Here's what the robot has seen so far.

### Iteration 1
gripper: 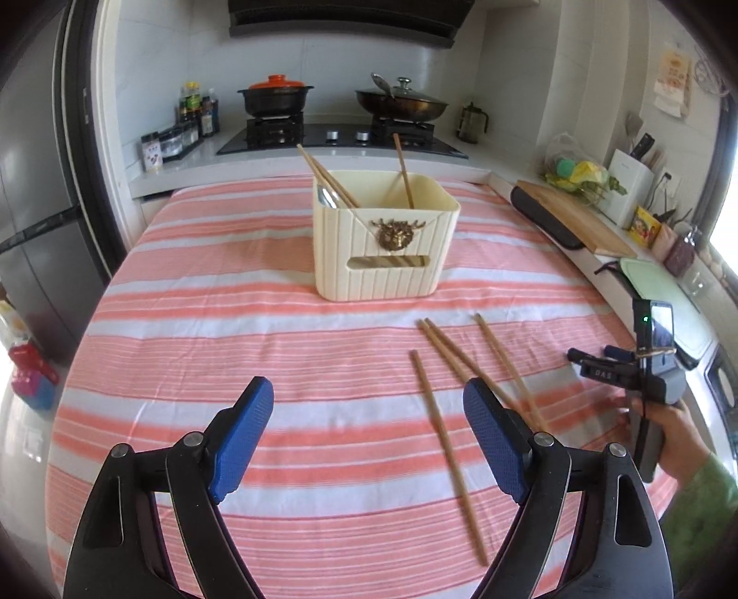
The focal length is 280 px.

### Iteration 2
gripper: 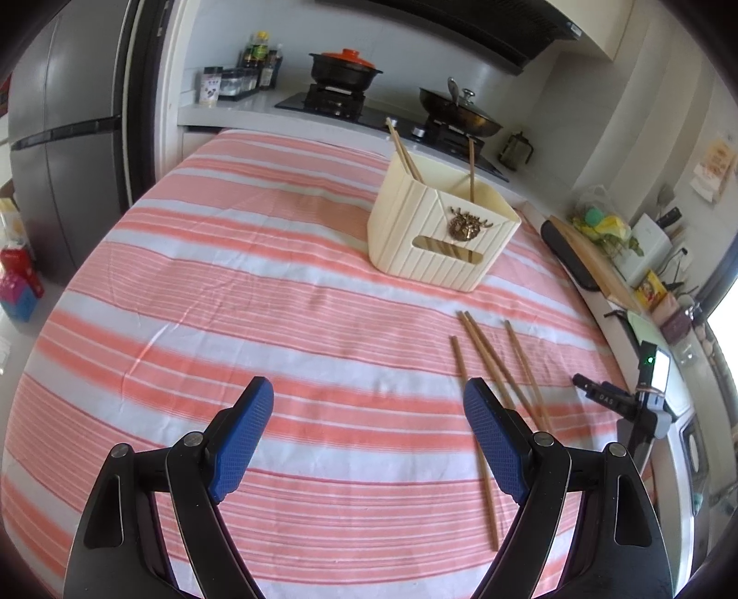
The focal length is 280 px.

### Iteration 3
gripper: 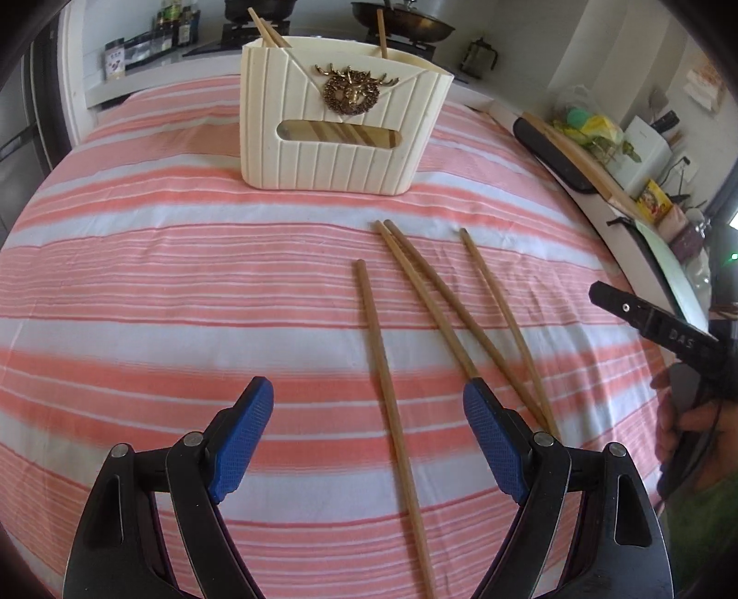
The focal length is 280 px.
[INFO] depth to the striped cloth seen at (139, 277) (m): 0.148
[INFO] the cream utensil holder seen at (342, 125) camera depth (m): 0.181
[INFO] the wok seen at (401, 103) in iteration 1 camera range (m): 0.697
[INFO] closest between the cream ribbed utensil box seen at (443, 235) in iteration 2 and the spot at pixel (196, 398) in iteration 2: spot at pixel (196, 398) in iteration 2
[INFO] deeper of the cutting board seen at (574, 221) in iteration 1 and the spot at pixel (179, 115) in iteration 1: spot at pixel (179, 115) in iteration 1
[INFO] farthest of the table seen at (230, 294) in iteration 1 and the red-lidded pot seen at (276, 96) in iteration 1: red-lidded pot
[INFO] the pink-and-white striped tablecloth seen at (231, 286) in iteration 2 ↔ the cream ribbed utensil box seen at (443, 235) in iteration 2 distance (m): 0.233
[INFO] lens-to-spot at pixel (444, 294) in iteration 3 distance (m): 0.196
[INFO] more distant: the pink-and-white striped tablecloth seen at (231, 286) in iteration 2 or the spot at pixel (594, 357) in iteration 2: spot at pixel (594, 357) in iteration 2
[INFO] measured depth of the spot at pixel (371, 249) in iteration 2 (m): 0.355
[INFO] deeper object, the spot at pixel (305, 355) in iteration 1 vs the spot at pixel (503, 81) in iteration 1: spot at pixel (503, 81) in iteration 1
